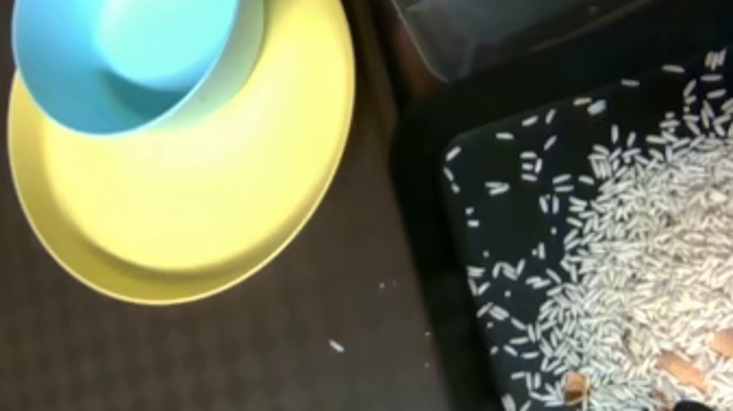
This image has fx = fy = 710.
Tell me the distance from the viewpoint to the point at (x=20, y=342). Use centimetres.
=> 34.9 centimetres
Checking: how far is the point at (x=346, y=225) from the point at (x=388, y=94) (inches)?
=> 2.3 inches
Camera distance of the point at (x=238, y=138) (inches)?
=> 12.5 inches
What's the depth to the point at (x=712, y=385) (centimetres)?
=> 25.2 centimetres
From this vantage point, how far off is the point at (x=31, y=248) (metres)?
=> 0.352 metres
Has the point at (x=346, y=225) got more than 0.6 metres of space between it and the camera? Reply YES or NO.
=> NO
